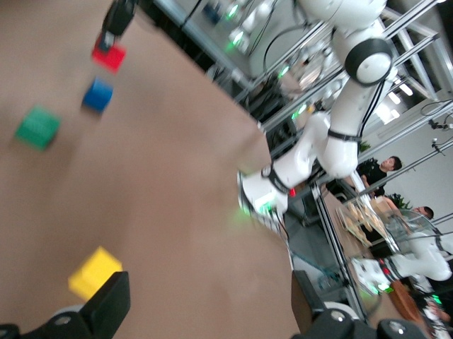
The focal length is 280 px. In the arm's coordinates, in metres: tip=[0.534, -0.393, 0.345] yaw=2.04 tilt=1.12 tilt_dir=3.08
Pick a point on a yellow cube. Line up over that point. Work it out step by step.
Yellow cube: at (101, 265)
Going straight down, the gripper lands: below the image
Error right in the image ≈ 0.042 m
Error up in the image ≈ 0.136 m
Image right, in the arm's axes = (cos(yaw), sin(yaw)) = (cos(2.04), sin(2.04)) = (-0.452, 0.892)
Image up, in the arm's axes = (-sin(yaw), cos(yaw)) = (-0.892, -0.452)
Move = error right × image right + error up × image up = 0.042 × (-0.452, 0.892) + 0.136 × (-0.892, -0.452) = (-0.140, -0.024) m
New position = tip + move = (0.534, -0.393) + (-0.140, -0.024) = (0.394, -0.417) m
Length of the move = √((-0.140)² + (-0.024)²) = 0.142 m
Lined up already (within 0.02 m)? 0.142 ≥ 0.02, so no
